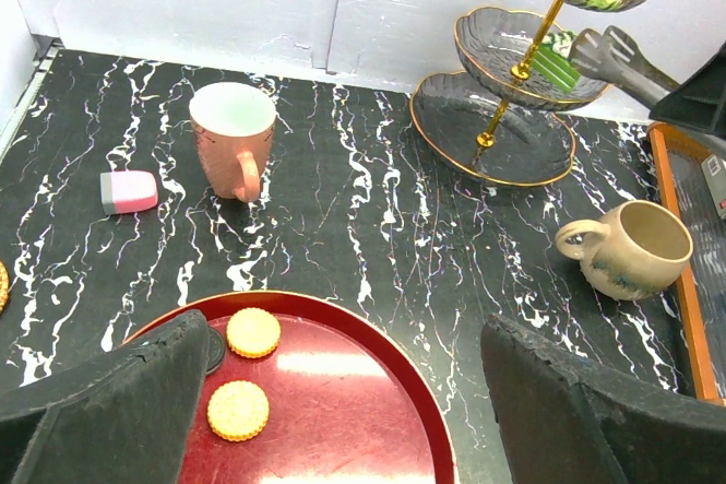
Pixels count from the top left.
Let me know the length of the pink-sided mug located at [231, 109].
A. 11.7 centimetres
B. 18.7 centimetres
A
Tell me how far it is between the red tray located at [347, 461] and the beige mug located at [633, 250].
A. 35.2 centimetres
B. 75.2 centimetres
A
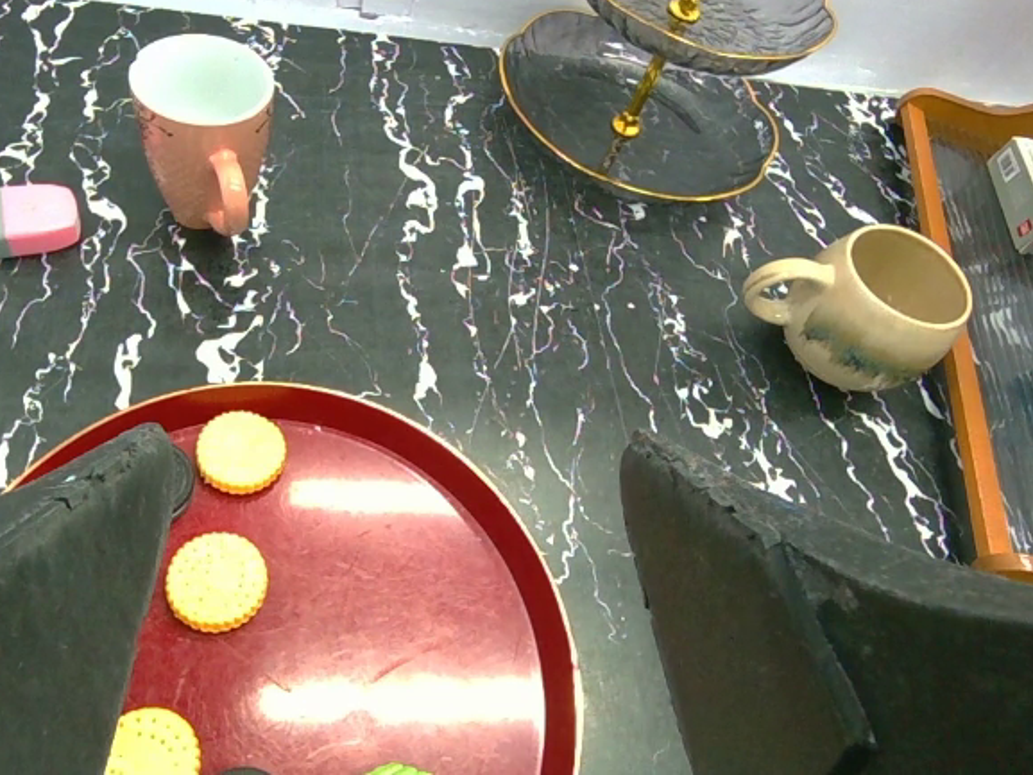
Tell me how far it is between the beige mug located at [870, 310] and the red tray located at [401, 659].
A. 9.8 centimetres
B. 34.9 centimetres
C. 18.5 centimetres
B
